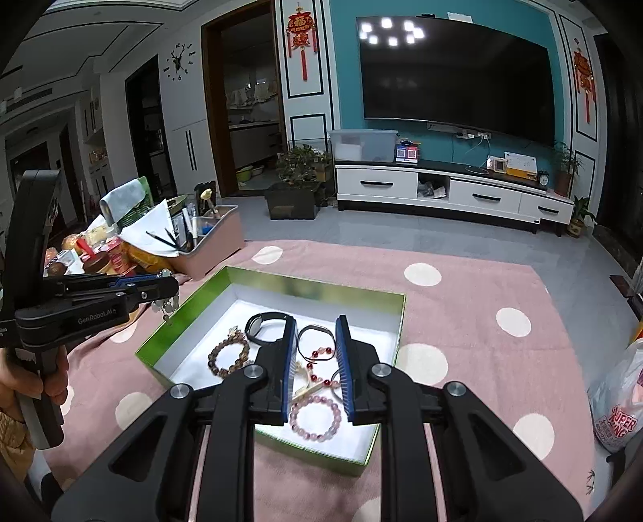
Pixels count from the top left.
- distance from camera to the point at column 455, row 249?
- It's about 53.0 inches away.
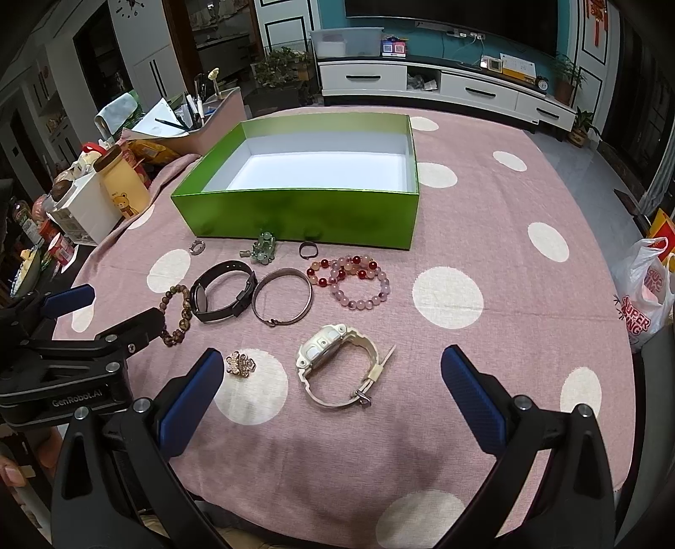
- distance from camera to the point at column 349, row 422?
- It's about 7.0 inches away.
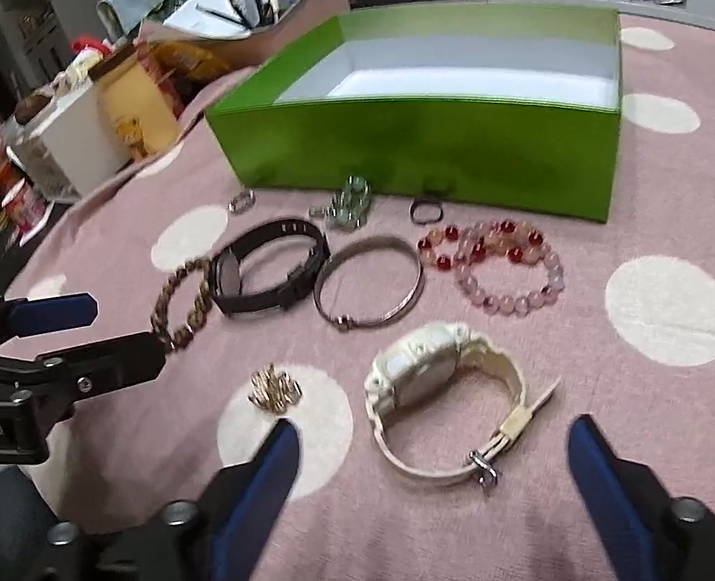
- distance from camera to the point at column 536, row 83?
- It's about 13.2 inches away.
